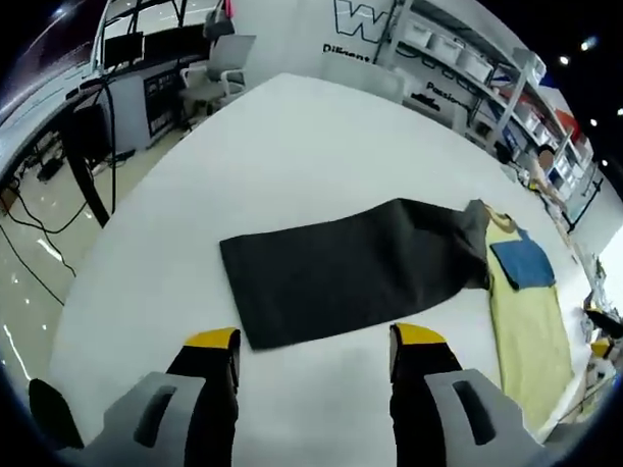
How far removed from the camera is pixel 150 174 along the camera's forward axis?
193 mm

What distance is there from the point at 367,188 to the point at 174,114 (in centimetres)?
214.6

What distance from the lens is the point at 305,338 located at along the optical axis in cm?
12.9

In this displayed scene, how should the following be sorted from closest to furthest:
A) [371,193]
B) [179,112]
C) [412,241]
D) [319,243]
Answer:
[319,243], [412,241], [371,193], [179,112]

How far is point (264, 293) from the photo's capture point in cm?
14.2

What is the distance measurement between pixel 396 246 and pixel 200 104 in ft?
7.17

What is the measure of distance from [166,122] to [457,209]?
2.18 metres

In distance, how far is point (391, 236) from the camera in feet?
0.63

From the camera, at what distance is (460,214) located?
23.7 centimetres

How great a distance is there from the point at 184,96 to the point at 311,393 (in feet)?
6.43

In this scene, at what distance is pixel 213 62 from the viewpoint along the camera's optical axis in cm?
133.3

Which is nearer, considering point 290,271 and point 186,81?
point 290,271

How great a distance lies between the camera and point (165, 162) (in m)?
0.21

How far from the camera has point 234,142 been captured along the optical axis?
0.867 ft

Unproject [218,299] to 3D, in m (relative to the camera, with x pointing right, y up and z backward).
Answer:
(-0.063, -0.045, -0.132)

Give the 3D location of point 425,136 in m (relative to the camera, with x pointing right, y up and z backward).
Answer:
(0.339, 0.288, -0.530)

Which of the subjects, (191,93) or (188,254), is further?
(191,93)

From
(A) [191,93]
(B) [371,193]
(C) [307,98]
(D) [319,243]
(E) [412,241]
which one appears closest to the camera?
(D) [319,243]

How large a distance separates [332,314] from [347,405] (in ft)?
0.22

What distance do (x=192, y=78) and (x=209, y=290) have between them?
6.812ft

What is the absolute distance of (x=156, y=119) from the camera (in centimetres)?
130.1

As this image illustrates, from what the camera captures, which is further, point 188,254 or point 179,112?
point 179,112

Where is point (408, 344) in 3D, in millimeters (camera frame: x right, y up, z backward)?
(41, -47, -77)
